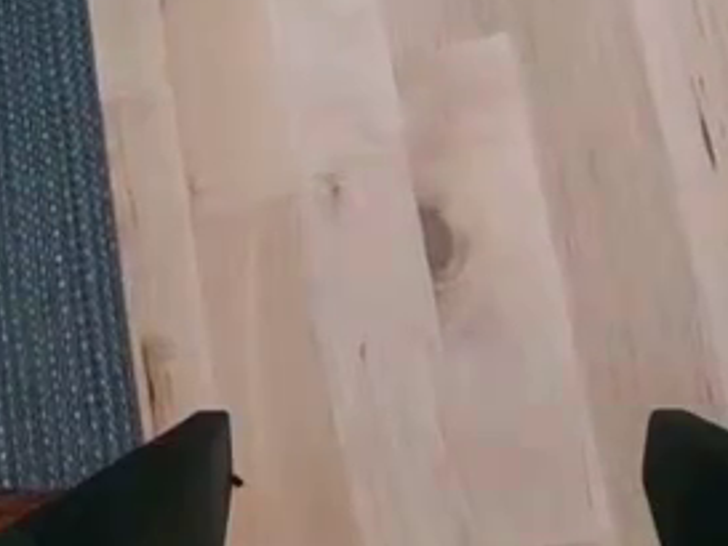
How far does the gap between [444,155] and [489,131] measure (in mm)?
18

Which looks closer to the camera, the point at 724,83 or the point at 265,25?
the point at 724,83

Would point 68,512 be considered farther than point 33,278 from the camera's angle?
No

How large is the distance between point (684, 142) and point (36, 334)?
0.836ft

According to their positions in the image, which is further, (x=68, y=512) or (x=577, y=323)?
(x=577, y=323)

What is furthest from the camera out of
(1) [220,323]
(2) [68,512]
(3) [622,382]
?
(1) [220,323]

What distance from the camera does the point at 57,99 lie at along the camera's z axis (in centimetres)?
35.8

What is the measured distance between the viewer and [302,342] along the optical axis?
1.042ft

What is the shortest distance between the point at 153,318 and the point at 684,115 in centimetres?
20.7

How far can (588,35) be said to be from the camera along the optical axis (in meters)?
0.309

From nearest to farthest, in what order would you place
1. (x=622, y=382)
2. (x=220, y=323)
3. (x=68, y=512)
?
(x=68, y=512) → (x=622, y=382) → (x=220, y=323)

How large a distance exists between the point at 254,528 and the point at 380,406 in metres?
0.064

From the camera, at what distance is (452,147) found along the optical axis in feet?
1.033

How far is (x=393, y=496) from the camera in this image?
0.990 ft

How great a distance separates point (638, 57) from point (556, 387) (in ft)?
0.389

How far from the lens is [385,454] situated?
0.304 m

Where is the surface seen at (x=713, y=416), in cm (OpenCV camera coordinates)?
(11.4, 4.7, 28.1)

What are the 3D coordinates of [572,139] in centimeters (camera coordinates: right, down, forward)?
(7.3, -4.6, 30.5)

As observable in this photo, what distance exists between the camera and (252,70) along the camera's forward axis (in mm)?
339

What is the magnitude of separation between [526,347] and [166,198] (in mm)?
150

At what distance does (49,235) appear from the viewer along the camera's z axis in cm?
35.0

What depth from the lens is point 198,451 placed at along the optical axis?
0.293 feet

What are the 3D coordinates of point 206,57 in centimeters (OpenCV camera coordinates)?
(-6.2, -8.5, 34.4)
